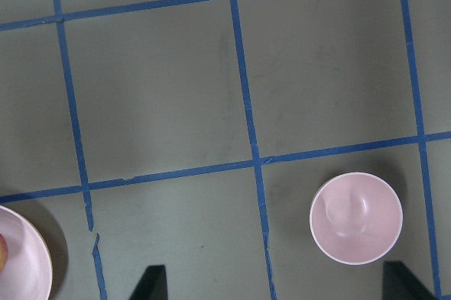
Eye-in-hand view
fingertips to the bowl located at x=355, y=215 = 37.5 centimeters
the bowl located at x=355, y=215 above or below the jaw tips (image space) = above
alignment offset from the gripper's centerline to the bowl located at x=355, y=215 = 14.1 centimeters right / 8.0 centimeters down
